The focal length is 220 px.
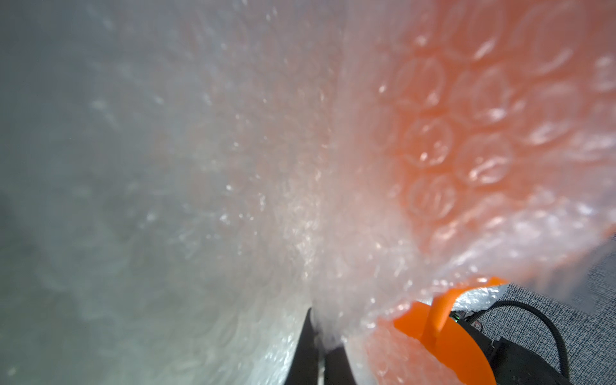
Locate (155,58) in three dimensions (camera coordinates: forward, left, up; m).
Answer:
(0.061, 0.045, 0.037)

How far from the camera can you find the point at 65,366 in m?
0.074

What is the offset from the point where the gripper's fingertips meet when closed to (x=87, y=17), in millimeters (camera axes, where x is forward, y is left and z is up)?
(-43, 56, 91)

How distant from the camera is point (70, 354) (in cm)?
7.3

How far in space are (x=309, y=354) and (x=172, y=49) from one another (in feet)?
0.313

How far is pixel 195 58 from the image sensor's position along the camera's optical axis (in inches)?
2.60

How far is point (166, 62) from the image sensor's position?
0.206 ft

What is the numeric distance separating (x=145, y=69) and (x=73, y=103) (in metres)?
0.019

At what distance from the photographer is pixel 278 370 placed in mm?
62

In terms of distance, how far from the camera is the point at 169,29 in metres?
0.061

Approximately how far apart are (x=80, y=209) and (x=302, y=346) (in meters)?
0.078

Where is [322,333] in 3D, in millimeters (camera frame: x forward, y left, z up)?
(76, -3, -45)

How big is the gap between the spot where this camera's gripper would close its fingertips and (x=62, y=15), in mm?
117

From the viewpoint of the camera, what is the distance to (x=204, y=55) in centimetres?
6.7

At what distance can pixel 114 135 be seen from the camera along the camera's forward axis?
0.062m

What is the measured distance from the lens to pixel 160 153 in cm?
6.8

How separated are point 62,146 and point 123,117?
16mm

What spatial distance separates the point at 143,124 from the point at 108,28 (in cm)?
2.2

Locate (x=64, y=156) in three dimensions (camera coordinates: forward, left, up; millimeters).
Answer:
(58, 67, 10)

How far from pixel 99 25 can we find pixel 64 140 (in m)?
0.029
